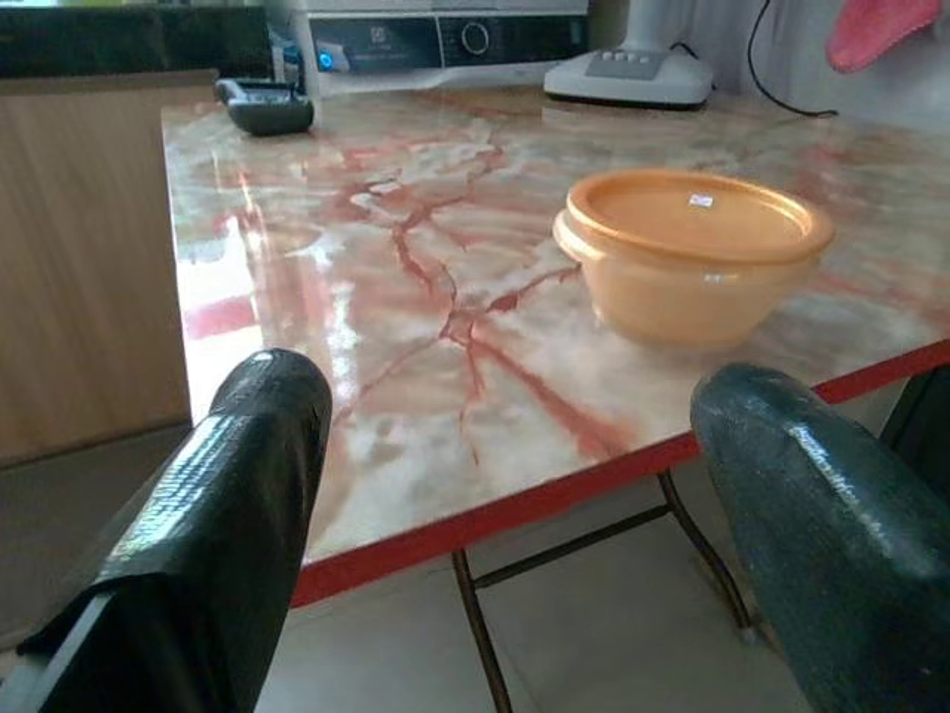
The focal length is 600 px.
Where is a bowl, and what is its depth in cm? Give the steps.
Pixel: (688, 256)
Edges: (559, 245), (813, 270)
Apparent size = √((813 - 559)² + (270 - 245)²) = 255 px
Real size ≈ 11.0 cm
Depth = focal length · real size / apparent size = 600 · 11.0 / 255 = 25.9 cm
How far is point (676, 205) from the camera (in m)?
0.320
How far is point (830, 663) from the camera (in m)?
0.069
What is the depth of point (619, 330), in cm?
29.5
